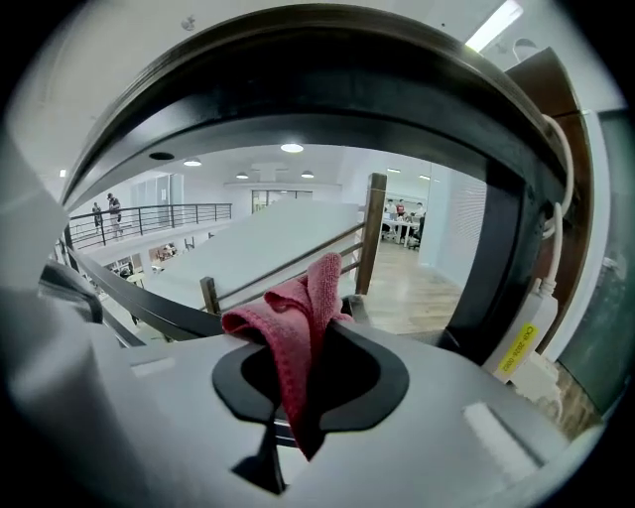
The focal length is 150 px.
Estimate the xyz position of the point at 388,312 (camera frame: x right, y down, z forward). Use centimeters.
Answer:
(61.9, 55.0, 116.5)

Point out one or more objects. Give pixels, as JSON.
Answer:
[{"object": "dark post", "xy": [511, 247]}, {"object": "cloth", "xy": [298, 323]}, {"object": "yellow-labelled box", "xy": [517, 346]}]

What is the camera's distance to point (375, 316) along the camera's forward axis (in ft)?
3.673

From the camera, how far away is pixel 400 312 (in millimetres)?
1164

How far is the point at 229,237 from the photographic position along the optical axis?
4.913 ft

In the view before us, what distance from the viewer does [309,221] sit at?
54.31 inches

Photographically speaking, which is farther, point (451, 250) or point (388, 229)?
point (388, 229)

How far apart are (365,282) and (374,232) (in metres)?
0.486

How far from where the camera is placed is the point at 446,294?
1434 millimetres

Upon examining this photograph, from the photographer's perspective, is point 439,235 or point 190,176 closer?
point 439,235

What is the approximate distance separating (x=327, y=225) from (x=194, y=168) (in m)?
5.990

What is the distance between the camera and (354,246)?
1.355 m

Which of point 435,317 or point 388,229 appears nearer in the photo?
point 435,317

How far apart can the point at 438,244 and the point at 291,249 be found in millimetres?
2438

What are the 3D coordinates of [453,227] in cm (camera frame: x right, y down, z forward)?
(218.0, -33.2, 187.3)

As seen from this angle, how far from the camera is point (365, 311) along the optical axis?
1184 mm

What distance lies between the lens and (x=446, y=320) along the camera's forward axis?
0.998 m

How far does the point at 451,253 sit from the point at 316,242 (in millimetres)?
2193
